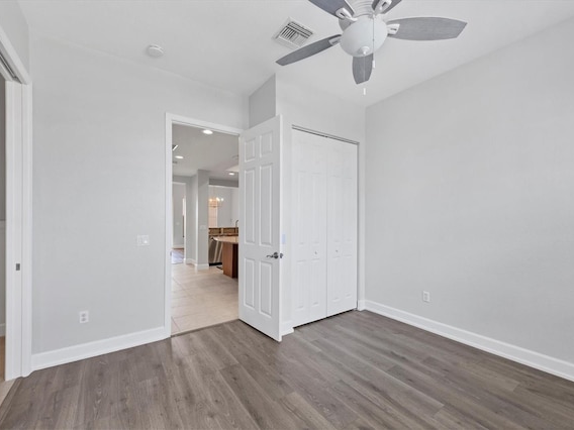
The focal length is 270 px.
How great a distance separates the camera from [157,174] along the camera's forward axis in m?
2.97

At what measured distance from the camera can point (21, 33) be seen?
7.28 ft

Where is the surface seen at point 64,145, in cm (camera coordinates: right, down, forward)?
(-202, -63, 253)

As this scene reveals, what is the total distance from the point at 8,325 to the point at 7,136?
1.52m

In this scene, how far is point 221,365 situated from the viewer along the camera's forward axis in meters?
2.42

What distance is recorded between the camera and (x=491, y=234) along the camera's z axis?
103 inches

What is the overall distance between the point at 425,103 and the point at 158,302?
3807mm

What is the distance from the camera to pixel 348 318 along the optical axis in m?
3.54

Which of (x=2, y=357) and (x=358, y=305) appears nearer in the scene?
(x=2, y=357)

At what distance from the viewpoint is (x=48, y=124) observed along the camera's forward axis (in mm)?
2479

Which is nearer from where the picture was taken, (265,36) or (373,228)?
(265,36)

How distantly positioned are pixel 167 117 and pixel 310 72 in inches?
65.7

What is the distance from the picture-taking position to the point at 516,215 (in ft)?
8.07

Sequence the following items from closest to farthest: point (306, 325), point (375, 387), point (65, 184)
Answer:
point (375, 387), point (65, 184), point (306, 325)

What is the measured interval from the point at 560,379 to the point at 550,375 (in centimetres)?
6

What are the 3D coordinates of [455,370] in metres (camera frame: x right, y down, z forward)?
(1.46, 1.35, 2.29)

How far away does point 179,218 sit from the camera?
494 inches

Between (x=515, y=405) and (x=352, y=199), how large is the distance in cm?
260

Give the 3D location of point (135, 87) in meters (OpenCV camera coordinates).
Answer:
(-1.57, -1.34, 2.88)

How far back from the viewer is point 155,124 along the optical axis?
9.76 feet

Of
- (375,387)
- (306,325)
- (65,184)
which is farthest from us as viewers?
(306,325)

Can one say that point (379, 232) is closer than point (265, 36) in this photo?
No

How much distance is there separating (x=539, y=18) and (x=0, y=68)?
424 centimetres
